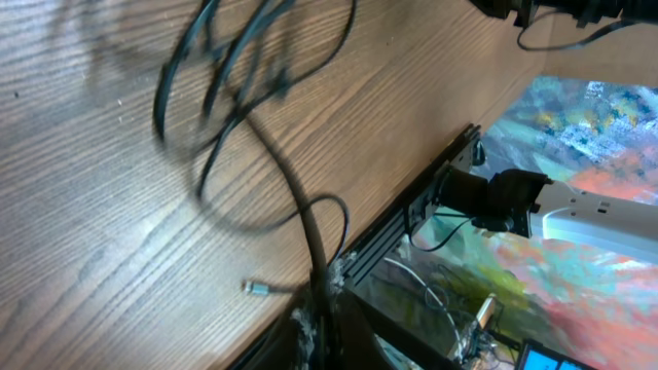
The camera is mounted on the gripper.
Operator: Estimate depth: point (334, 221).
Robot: 40.8 cm
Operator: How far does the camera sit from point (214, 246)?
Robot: 29.3 cm
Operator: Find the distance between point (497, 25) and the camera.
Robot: 55.9 cm
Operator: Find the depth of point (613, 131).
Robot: 83.3 cm
